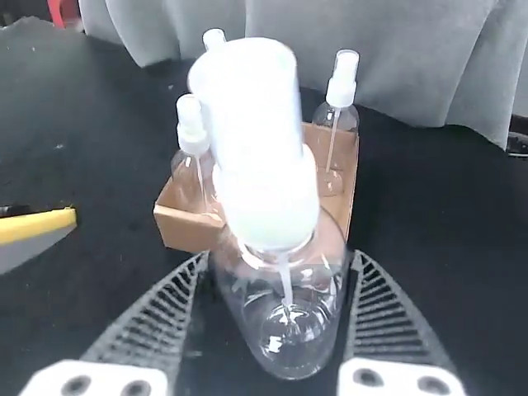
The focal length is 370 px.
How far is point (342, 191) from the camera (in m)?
0.339
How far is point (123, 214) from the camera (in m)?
0.346
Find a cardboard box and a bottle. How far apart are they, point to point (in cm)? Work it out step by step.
Cardboard box: pixel (186, 231), depth ~ 29.8 cm
Bottle: pixel (336, 113), depth ~ 32.3 cm
Gap across the image ~ 15.9 cm
Depth gap = 32.3 - 29.8 = 2.5 cm
Straight-line distance = sqrt(gap across the image**2 + depth gap**2) = sqrt(15.9**2 + 2.5**2) = 16.1 cm
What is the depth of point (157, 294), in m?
0.099
